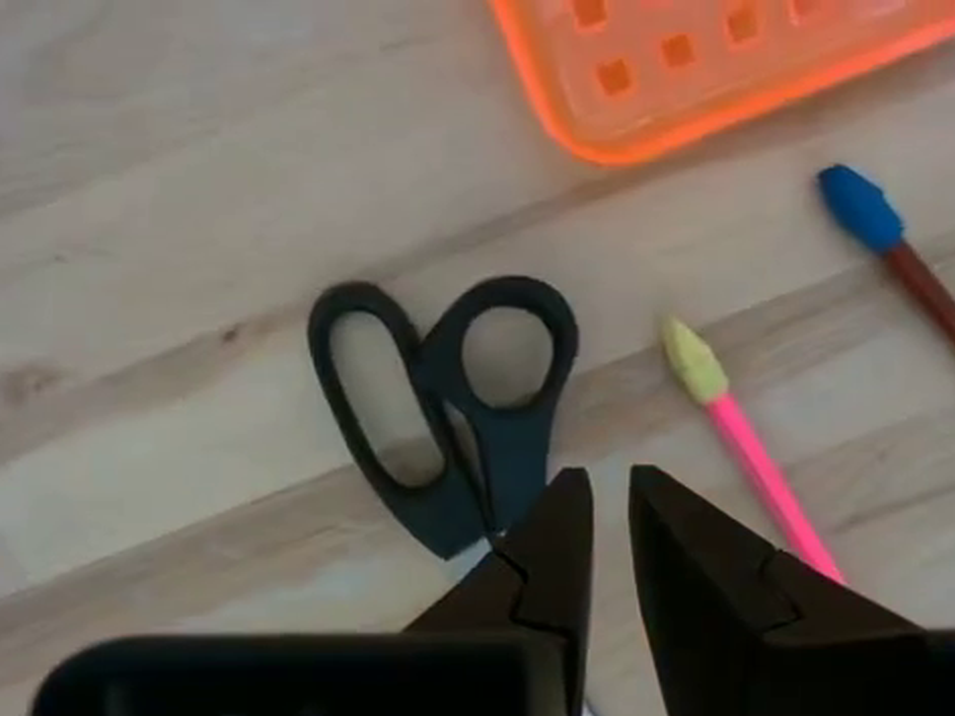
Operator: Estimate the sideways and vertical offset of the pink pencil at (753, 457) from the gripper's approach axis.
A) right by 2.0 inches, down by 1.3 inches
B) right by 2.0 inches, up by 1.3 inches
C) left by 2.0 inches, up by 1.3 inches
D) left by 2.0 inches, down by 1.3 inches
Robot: A) right by 2.0 inches, down by 1.3 inches
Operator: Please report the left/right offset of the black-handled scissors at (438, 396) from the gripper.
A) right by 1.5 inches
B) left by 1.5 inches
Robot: B) left by 1.5 inches
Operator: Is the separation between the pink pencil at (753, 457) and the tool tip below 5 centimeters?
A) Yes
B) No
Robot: B) No
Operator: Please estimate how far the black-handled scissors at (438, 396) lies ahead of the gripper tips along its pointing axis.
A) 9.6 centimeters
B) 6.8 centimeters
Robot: B) 6.8 centimeters
